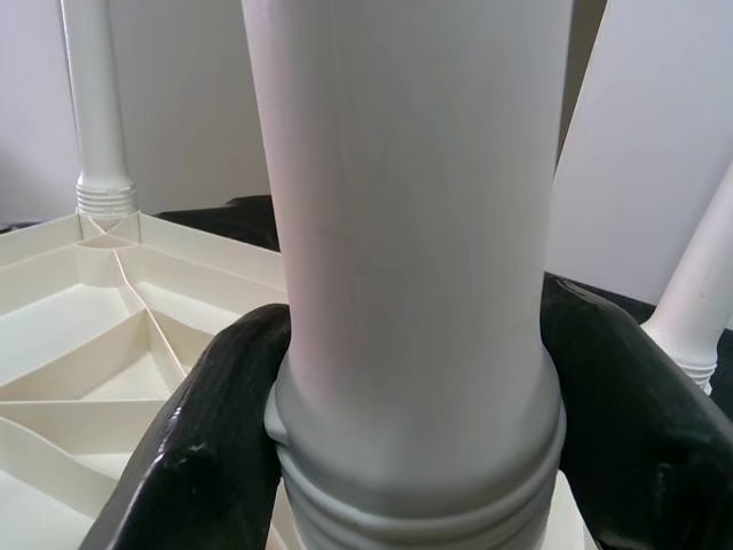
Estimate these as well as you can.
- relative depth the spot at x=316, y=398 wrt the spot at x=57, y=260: -31 cm
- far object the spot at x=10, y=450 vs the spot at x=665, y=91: The spot at x=665, y=91
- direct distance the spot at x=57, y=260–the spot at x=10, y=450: 20 cm
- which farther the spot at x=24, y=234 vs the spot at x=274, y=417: The spot at x=24, y=234
